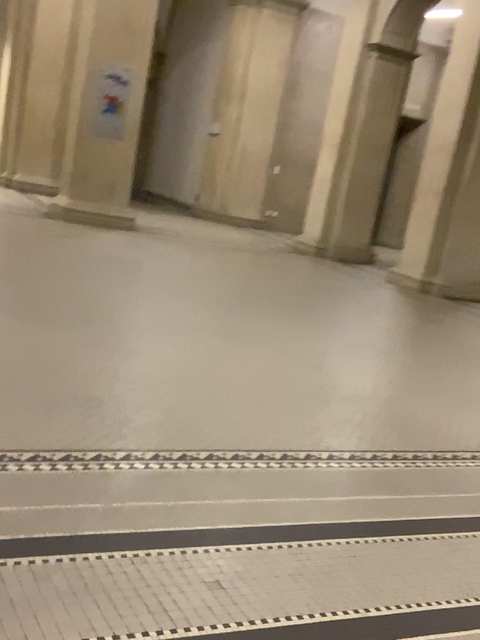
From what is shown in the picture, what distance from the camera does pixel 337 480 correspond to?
351 centimetres

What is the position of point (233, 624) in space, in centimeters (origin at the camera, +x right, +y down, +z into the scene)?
(-2, 83, 228)

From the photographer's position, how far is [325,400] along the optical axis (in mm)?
4657

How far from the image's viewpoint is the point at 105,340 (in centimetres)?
499

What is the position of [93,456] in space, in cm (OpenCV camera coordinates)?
(-57, 53, 329)

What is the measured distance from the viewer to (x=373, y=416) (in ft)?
14.8

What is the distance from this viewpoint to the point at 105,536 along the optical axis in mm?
2647

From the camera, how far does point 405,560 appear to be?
9.53ft

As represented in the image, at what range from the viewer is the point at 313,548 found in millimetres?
2854

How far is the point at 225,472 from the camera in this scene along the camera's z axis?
3.38 metres

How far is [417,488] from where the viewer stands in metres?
3.59
